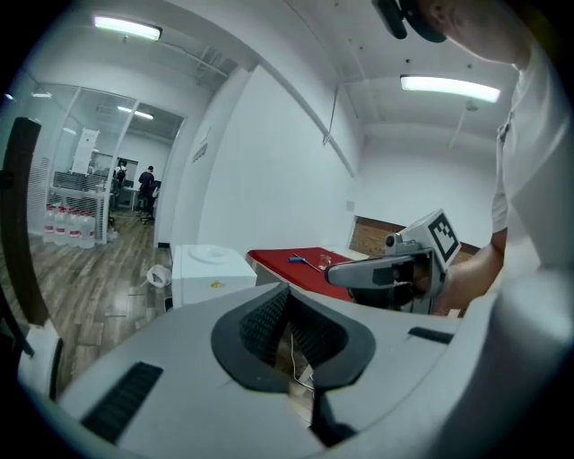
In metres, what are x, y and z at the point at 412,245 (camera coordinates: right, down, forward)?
(0.161, 0.026, 0.138)

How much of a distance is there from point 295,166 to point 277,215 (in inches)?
18.68

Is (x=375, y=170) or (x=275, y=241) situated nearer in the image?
(x=275, y=241)

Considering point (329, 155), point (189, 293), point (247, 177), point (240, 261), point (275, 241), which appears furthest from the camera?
point (329, 155)

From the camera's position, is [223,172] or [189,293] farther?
[223,172]

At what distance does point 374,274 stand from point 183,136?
2.913 m

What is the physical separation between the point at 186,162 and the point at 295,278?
2259mm

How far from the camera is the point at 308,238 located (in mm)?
1602

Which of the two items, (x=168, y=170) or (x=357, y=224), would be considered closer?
(x=168, y=170)

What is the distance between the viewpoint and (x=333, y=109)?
130.5 centimetres

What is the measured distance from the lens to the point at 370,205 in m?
2.263

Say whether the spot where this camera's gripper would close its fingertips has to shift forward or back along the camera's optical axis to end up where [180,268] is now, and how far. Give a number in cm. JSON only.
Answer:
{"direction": "forward", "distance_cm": 25.2}

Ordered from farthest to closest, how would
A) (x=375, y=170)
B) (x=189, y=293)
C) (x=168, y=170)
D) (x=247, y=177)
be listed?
(x=375, y=170) → (x=168, y=170) → (x=247, y=177) → (x=189, y=293)

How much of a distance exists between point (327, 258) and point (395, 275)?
35.98 inches

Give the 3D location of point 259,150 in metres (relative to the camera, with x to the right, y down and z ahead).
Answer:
(-0.193, -0.524, 0.865)

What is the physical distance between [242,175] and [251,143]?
8.83 inches

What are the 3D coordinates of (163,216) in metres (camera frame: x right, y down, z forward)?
(-2.093, -0.147, 1.827)

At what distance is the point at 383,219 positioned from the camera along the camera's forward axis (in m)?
2.123

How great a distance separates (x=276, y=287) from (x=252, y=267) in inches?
39.00

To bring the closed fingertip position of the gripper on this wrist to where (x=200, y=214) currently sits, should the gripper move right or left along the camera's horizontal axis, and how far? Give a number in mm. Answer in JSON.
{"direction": "left", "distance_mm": 513}

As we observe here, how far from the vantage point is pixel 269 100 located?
792 millimetres

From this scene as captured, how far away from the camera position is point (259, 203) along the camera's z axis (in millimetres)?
980

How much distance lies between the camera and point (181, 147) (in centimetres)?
176.5

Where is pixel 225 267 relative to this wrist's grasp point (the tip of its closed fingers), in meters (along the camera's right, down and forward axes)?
(-0.236, 0.104, 0.354)

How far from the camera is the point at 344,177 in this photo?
2.039 m

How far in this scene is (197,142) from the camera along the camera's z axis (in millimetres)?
1318

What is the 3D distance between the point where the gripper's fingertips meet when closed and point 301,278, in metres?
0.721
